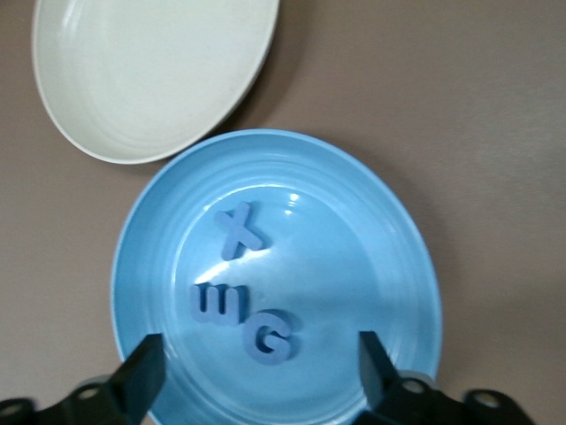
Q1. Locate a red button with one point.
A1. No red button visible.

Q2. what is distance of the blue plate at pixel <389, 266> to the camera
A2. 17.8 centimeters.

Q3. does the point at <88, 223> exceed 40 centimeters in distance from the camera
A3. No.

Q4. Depth reading at the point at <59, 366>?
A4. 27.4 centimeters.

